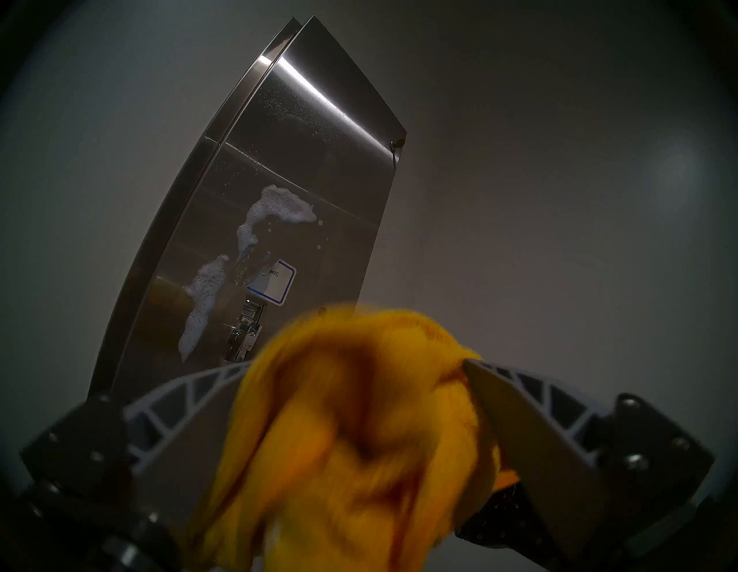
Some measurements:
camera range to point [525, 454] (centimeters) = 7
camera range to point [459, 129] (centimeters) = 84
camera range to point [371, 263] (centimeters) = 62
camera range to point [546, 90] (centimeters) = 72
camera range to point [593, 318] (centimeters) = 55
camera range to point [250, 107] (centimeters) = 34
